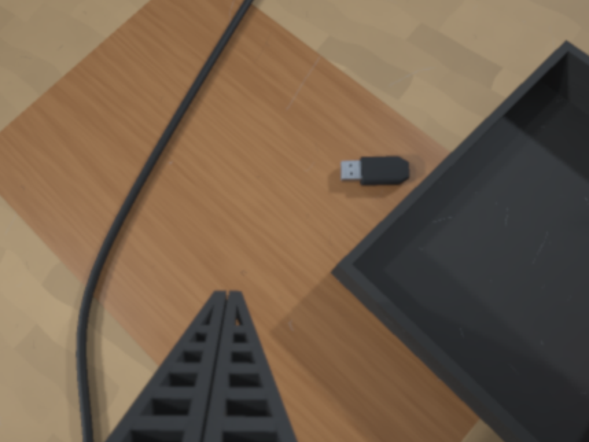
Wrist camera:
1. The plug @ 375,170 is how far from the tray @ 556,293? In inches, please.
4.8
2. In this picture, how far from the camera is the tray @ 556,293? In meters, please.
0.218
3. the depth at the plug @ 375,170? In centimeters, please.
23.1
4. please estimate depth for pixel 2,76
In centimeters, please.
24.8
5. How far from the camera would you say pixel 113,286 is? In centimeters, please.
20.6
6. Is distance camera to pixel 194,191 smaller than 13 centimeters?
No
